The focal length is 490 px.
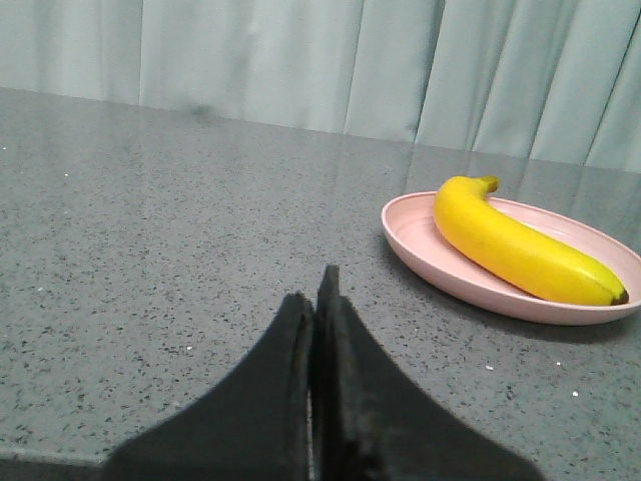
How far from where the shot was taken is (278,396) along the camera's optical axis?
0.073 m

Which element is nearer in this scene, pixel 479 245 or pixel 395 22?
pixel 479 245

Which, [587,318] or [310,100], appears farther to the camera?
[310,100]

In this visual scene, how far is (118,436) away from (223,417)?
0.157 m

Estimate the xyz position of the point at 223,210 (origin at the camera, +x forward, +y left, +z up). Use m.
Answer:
(0.423, 0.084, 0.006)

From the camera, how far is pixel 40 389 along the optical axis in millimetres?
212

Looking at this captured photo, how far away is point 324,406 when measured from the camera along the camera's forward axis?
9.4 centimetres

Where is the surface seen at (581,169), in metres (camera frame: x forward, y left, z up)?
(0.775, -0.407, 0.076)

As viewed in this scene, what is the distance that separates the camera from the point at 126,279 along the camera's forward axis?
0.989 feet

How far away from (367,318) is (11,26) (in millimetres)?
722

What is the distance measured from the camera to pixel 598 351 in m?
0.298

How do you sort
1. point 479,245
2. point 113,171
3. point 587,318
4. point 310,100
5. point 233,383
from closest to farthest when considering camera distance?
1. point 233,383
2. point 587,318
3. point 479,245
4. point 113,171
5. point 310,100

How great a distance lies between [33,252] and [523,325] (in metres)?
0.316

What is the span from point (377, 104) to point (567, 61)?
291 mm

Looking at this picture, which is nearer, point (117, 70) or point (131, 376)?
point (131, 376)

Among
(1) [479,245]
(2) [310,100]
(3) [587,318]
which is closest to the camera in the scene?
(3) [587,318]

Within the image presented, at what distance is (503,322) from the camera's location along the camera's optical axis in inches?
12.39

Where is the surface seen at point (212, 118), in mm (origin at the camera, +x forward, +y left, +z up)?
(757, 167, 153)

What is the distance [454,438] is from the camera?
0.063m

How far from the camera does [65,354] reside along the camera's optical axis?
0.234 m

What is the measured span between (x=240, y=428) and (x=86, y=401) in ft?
0.586

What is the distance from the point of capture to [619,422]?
0.241 metres

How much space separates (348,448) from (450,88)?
2.440 ft
